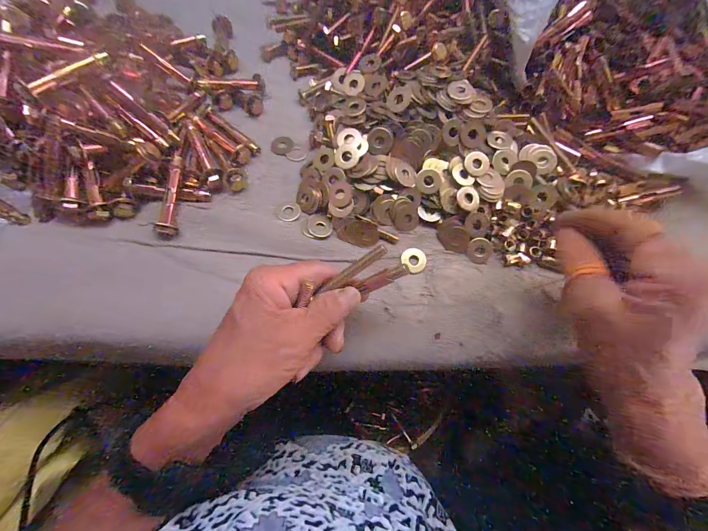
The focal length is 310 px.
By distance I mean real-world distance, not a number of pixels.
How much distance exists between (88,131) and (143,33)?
4.68 inches

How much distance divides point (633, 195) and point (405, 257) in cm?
20.9

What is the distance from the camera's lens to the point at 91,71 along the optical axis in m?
0.225

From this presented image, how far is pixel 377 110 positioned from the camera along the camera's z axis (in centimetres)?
26.4

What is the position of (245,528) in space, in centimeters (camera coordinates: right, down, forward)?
(-6.6, 16.1, 19.0)

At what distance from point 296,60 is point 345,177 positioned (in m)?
0.164

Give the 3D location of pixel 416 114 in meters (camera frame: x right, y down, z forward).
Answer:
(0.052, -0.126, 0.259)

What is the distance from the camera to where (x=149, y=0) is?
1.822 ft

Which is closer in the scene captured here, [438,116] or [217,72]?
[438,116]

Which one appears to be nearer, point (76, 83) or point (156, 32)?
point (76, 83)

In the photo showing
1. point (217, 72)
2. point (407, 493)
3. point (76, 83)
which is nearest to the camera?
point (76, 83)

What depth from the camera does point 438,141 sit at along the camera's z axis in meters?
0.259

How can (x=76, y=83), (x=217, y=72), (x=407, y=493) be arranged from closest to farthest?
(x=76, y=83)
(x=407, y=493)
(x=217, y=72)

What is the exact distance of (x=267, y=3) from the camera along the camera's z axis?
347mm

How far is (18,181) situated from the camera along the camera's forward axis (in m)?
0.247

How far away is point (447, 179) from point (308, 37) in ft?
0.680

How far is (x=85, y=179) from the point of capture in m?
0.235

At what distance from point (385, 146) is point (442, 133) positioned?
0.050m

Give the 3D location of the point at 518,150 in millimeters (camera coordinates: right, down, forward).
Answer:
(143, -100, 268)

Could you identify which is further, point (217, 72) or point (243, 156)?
point (217, 72)

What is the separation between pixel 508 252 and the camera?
26.0 centimetres

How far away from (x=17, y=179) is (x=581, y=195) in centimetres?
45.8

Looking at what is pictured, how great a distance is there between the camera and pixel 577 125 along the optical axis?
0.270 meters
